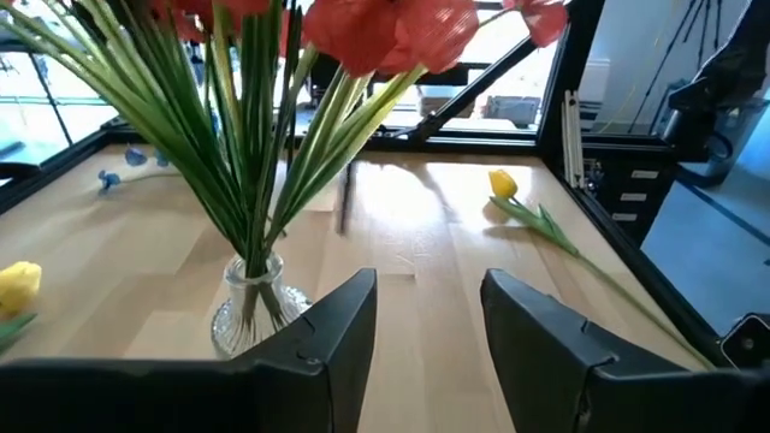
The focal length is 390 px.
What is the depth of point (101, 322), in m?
0.323
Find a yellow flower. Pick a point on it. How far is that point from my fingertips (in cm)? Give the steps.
Where the fingertips would meet: at (424, 288), depth ≈ 11.0 cm
Yellow flower: at (19, 276), depth ≈ 32.5 cm
Forward = object depth - fingertip depth = 32.5 - 11.0 = 21.5 cm
Right of the fingertips ≈ -32.1 cm
Down from the fingertips ≈ 2.7 cm
Straight-line distance = sqrt(forward^2 + right^2 + down^2) = sqrt(21.5^2 + (-32.1)^2 + 2.7^2) = 38.7 cm
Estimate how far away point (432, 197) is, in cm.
52.7
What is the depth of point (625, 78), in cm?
305.3
